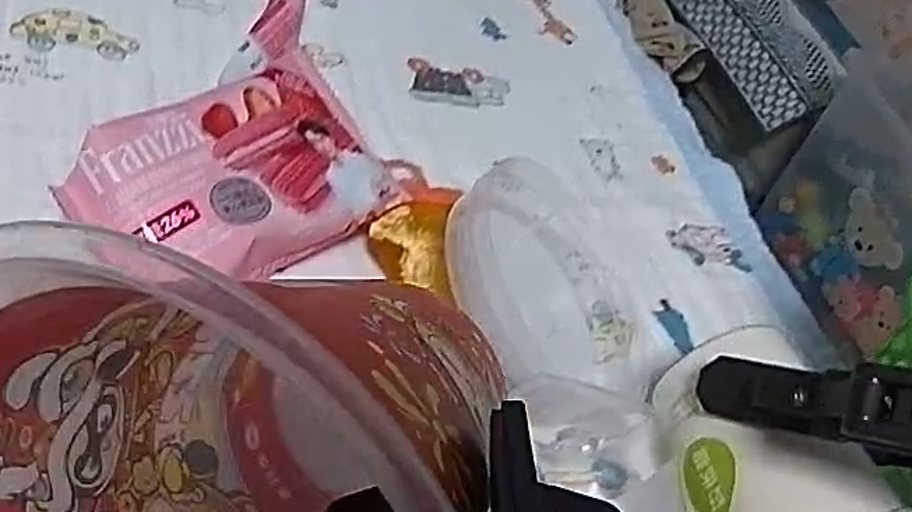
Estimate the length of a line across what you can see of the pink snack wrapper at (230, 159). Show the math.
Physical span ≈ 6.4 cm
Opposite edges: (185, 98), (303, 257)
Apparent span = √((303 − 185)² + (257 − 98)²) = 198 px
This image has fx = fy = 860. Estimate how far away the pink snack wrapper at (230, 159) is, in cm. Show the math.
Depth = focal length × physical span / apparent span = 860 × 6.4 / 198 = 27.8 cm
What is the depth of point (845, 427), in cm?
19.9
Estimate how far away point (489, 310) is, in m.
0.267
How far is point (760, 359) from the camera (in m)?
0.273
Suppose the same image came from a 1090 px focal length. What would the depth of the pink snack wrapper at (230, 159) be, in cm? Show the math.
Depth = focal length × physical span / apparent span = 1090 × 6.4 / 198 = 35.2 cm
